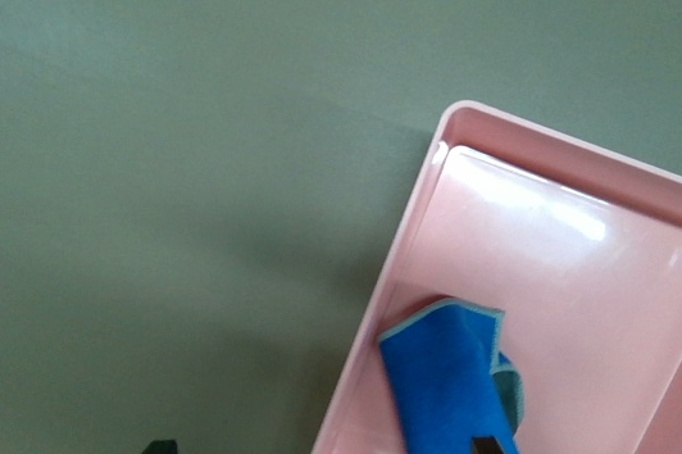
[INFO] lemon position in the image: no lemon in view
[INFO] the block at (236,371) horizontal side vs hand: not in view
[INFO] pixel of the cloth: (439,428)
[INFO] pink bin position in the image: (612,276)
